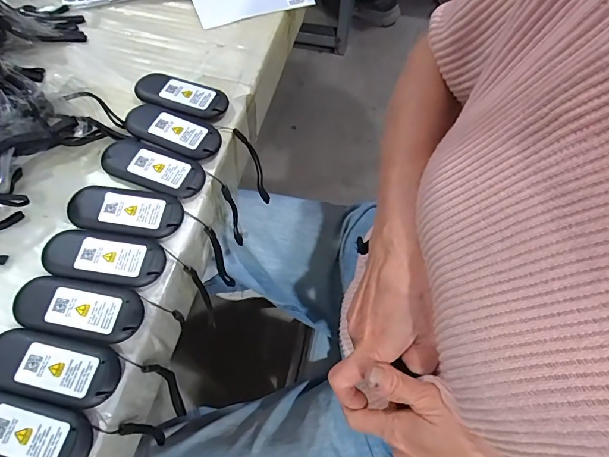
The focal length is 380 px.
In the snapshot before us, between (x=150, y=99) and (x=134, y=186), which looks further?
(x=150, y=99)

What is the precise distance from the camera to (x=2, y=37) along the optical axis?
36.8cm

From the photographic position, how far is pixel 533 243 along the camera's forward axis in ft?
0.622

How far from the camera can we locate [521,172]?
202 mm

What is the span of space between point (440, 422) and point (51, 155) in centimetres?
37.6

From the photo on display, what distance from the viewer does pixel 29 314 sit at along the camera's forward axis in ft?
0.821

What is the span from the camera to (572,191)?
0.180m

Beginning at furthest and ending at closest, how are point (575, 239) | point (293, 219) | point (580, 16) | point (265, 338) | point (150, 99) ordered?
1. point (265, 338)
2. point (293, 219)
3. point (150, 99)
4. point (580, 16)
5. point (575, 239)

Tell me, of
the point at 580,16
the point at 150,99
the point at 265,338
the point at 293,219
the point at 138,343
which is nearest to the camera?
the point at 580,16

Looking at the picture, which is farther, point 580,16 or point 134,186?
point 134,186

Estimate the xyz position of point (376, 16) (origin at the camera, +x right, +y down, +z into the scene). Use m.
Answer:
(0.242, -0.727, 1.329)

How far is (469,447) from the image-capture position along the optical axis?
9.75 inches

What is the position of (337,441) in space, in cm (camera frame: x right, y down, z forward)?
(3.3, 22.7, 40.7)

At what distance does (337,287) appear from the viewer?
0.506 m

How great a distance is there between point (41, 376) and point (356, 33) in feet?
4.497

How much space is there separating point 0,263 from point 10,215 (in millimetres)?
40

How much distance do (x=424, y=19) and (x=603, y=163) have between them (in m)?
1.464

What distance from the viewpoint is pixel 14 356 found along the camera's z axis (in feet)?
0.775

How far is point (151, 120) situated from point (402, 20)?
4.275 feet

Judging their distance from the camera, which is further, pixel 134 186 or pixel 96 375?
pixel 134 186

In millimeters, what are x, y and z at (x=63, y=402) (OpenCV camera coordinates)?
(-153, 111, 225)

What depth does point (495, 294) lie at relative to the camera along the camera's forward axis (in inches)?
7.93

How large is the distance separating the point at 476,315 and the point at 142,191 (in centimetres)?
25.5
